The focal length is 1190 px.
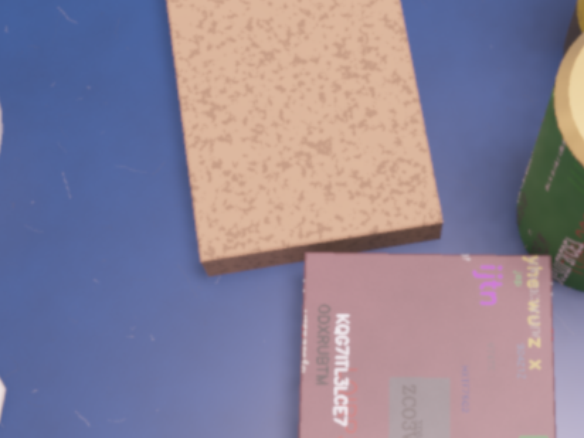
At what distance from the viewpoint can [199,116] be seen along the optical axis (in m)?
0.481

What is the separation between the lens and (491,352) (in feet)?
1.424

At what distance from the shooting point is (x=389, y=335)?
1.441 ft

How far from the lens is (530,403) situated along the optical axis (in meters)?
0.427

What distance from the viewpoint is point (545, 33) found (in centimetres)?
50.7

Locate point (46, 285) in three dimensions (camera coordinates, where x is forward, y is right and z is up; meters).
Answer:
(0.488, -0.098, -0.027)

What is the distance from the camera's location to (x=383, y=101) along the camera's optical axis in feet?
1.565

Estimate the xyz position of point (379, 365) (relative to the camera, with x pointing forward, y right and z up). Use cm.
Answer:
(43.6, 3.2, -5.4)

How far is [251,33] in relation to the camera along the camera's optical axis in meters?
0.491

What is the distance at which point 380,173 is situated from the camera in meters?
0.467

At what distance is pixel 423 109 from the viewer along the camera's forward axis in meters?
0.500
